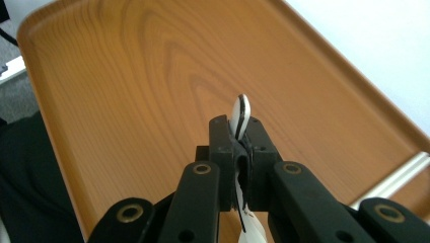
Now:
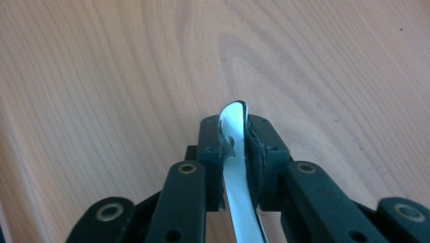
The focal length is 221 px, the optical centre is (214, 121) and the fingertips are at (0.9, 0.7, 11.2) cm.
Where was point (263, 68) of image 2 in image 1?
[214, 91]
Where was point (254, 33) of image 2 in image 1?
[208, 73]
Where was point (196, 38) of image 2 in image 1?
[175, 78]
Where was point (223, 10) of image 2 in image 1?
[190, 61]
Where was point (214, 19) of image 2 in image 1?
[185, 67]
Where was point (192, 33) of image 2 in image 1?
[173, 75]
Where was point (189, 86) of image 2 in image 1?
[174, 106]
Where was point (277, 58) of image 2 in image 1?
[222, 84]
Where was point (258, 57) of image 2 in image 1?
[211, 85]
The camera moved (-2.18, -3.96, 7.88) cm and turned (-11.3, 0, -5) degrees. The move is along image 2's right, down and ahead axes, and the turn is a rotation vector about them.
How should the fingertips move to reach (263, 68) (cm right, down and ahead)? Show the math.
Same point in image 1: (214, 91)
Lens distortion: small
Without the rotation = (214, 91) rotated by (11.3, 0, 5) degrees = (219, 45)
Disparity in x = 219 - 263 = -44 px
Pixels from centre = 219 - 214 = 5 px
Depth = (focal length * move right - pixels from centre * move ahead) / disparity = (221 * (-2.18) - 5 * 7.88) / (-44) = (-481.78 - 39.4) / (-44) = -521.18 / (-44) = 11.8 cm
Right of the camera = (x - centre x) * depth / focal length = (263 - 214) * 11.8 / 221 = 2.6 cm
Down from the camera = (y - centre y) * depth / focal length = (68 - 121) * 11.8 / 221 = -2.8 cm
Offset = (right, down, depth) - fingertips = (2.6, -2.8, 11.8) - (0.9, 0.7, 11.2) = (1.7, -3.5, 0.6) cm
Between the fingers? no
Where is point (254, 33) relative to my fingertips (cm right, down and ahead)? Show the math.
Same point in image 1: (208, 73)
Lens distortion: small
Without the rotation = (208, 73) rotated by (11.3, 0, 5) degrees = (214, 24)
Disparity in x = 214 - 254 = -40 px
Pixels from centre = 214 - 214 = 0 px
Depth = (focal length * move right - pixels from centre * move ahead) / disparity = (221 * (-2.18) - 0 * 7.88) / (-40) = (-481.78 - 0) / (-40) = -481.78 / (-40) = 12.0 cm
Right of the camera = (x - centre x) * depth / focal length = (254 - 214) * 12.0 / 221 = 2.2 cm
Down from the camera = (y - centre y) * depth / focal length = (33 - 121) * 12.0 / 221 = -4.8 cm
Offset = (right, down, depth) - fingertips = (2.2, -4.8, 12.0) - (0.9, 0.7, 11.2) = (1.3, -5.5, 0.8) cm
Between the fingers? no
